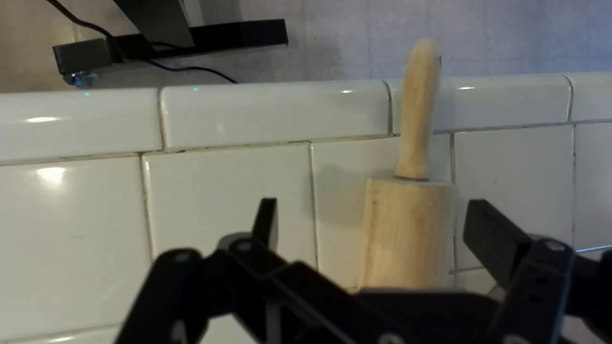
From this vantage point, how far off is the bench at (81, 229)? 22 centimetres
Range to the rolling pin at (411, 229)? 21 centimetres
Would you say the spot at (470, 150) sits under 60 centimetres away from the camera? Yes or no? yes
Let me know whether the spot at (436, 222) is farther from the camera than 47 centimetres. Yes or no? no
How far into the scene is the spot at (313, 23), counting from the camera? 95 centimetres
